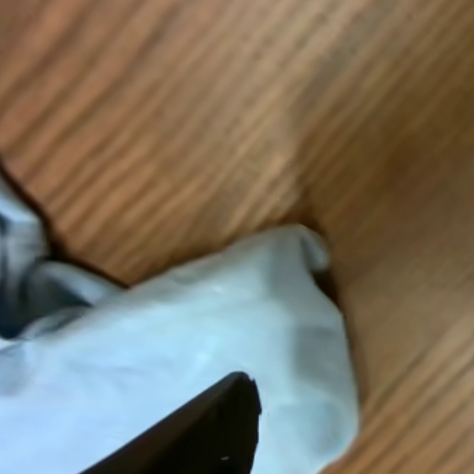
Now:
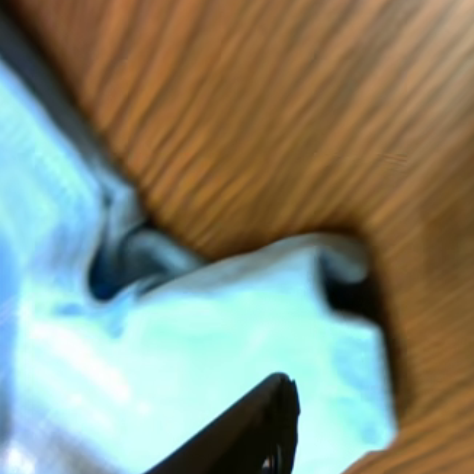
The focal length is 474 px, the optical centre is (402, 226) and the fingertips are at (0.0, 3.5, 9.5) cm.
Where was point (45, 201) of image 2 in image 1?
out of view
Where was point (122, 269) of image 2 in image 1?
[25, 307]
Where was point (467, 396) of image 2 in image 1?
[417, 378]
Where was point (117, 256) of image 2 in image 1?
[19, 291]
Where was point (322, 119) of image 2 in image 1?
[286, 118]
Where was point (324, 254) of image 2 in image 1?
[303, 237]
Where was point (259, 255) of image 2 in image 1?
[223, 253]
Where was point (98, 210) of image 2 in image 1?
out of view
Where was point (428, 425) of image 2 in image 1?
[381, 421]
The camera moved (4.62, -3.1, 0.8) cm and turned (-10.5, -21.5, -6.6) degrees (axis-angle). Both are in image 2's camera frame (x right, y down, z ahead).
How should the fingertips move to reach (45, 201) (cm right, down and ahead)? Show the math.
Match in image 1: out of view, so can't triangulate
Depth by eye ≈ 19.3 cm
Right of the camera ≈ -14.8 cm
Down from the camera ≈ -1.0 cm
Offset = (right, down, depth) - fingertips = (-14.8, -1.0, 19.3) - (0.0, 3.5, 9.5) = (-14.8, -4.5, 9.8) cm
Between the fingers? no
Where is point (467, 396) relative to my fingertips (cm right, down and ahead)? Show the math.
Match in image 1: (417, 378)
Lens distortion: small
With the camera's turn undone = (417, 378) rotated by (10.5, 21.5, 6.6) degrees = (587, 305)
Parallax in x = 587 - 467 = 120 px
Pixels from centre = 587 - 402 = 185 px
Depth = (focal length · move right - pixels from centre · move ahead) / parallax = (474 · 4.62 - 185 · 0.8) / 120 = (2189.88 - 148) / 120 = 2041.88 / 120 = 17.0 cm
Right of the camera = (x - centre x) · depth / focal length = (467 - 402) · 17.0 / 474 = 2.3 cm
Down from the camera = (y - centre y) · depth / focal length = (396 - 226) · 17.0 / 474 = 6.1 cm
Offset = (right, down, depth) - fingertips = (2.3, 6.1, 17.0) - (0.0, 3.5, 9.5) = (2.3, 2.6, 7.5) cm
Between the fingers? no
